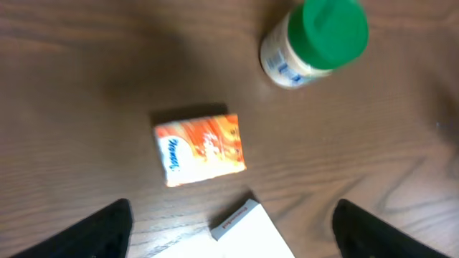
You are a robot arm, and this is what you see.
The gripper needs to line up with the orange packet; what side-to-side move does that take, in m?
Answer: 0.026 m left
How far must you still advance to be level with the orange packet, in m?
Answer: approximately 0.100 m
